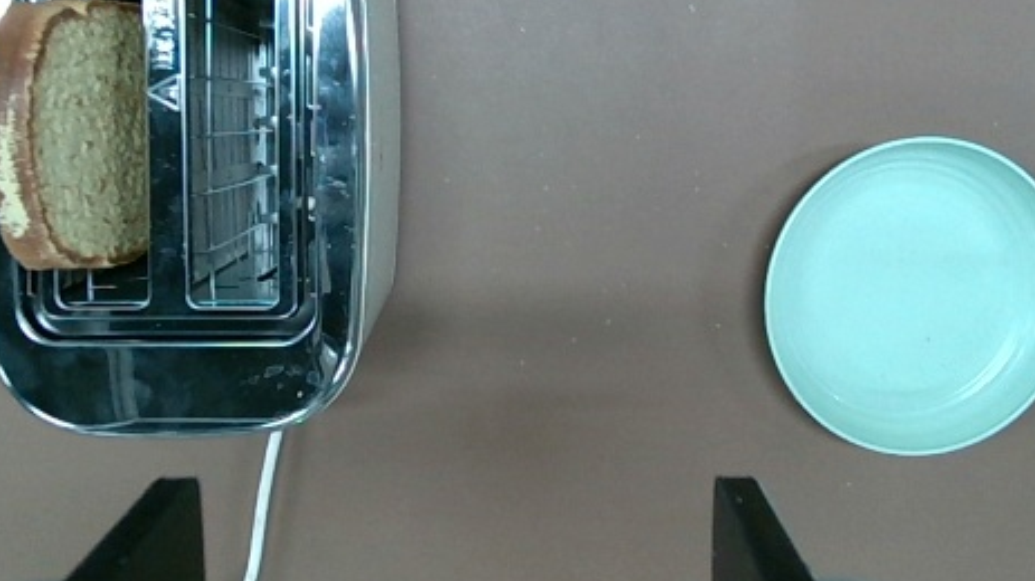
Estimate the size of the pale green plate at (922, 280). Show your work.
Actual span ≈ 19.8 cm
Edges: (808, 410), (1034, 184)
Span in the image = √((1034 − 808)² + (410 − 184)²) = 320 px
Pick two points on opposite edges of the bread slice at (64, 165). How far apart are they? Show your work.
Actual span ≈ 9.8 cm
Edges: (60, 2), (68, 267)
Span in the image = √((68 − 60)² + (267 − 2)²) = 265 px
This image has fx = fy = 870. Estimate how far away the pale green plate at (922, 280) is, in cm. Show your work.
Distance = focal length × actual span ÷ span in the image = 870 × 19.8 ÷ 320 = 53.8 cm
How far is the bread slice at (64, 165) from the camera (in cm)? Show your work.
Distance = focal length × actual span ÷ span in the image = 870 × 9.8 ÷ 265 = 32.2 cm
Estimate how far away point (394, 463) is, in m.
0.543
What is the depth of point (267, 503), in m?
0.533
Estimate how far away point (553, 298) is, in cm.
54.2
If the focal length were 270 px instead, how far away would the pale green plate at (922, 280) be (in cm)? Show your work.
Distance = focal length × actual span ÷ span in the image = 270 × 19.8 ÷ 320 = 16.7 cm
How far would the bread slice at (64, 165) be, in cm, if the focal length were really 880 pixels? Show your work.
Distance = focal length × actual span ÷ span in the image = 880 × 9.8 ÷ 265 = 32.5 cm
